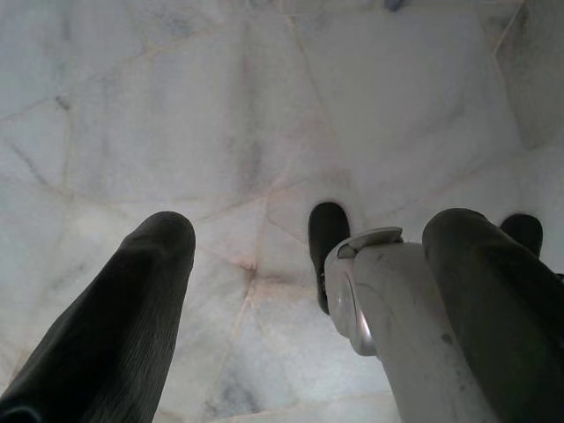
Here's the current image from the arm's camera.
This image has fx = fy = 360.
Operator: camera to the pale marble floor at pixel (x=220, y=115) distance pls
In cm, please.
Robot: 59.5 centimeters.
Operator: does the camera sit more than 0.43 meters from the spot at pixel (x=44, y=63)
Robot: Yep.
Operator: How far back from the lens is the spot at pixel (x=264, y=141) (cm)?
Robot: 59.4 centimeters.
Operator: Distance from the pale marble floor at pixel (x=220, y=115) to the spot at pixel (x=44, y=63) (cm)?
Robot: 31.6 centimeters.
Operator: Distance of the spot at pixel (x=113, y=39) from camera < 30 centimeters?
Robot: Nope.
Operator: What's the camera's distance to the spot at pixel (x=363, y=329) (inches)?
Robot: 9.7 inches.
